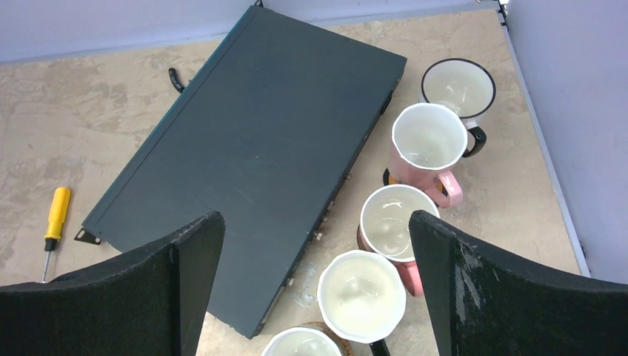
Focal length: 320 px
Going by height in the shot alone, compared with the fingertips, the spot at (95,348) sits lower.
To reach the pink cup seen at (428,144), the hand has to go right.
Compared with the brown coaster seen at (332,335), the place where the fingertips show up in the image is higher.
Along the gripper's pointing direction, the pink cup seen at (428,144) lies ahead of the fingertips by 20.0 cm.
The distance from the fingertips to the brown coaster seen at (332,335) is 22.2 cm.
